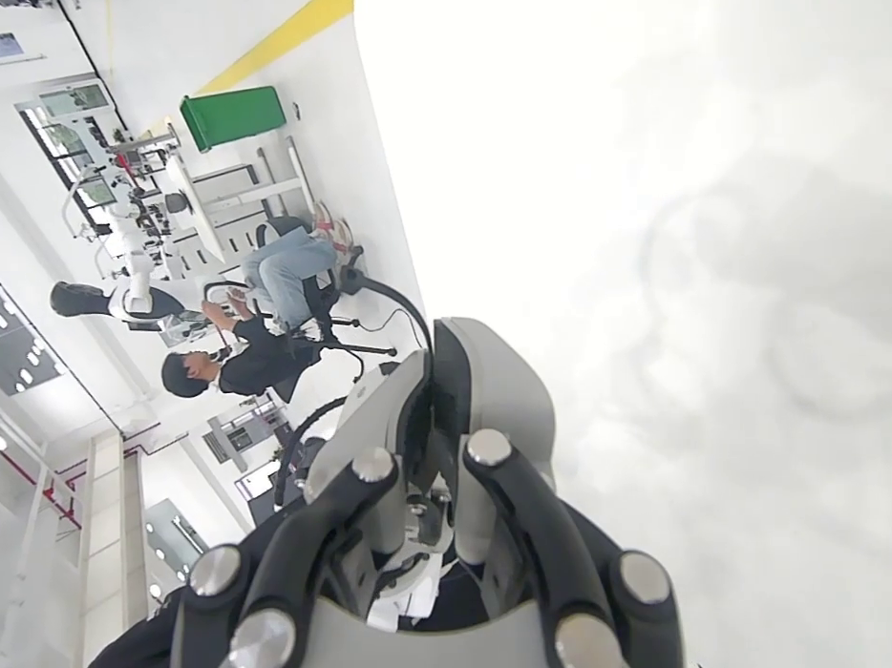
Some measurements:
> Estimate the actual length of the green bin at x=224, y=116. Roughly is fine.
around 0.5 m
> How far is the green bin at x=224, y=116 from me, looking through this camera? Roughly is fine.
around 2.1 m
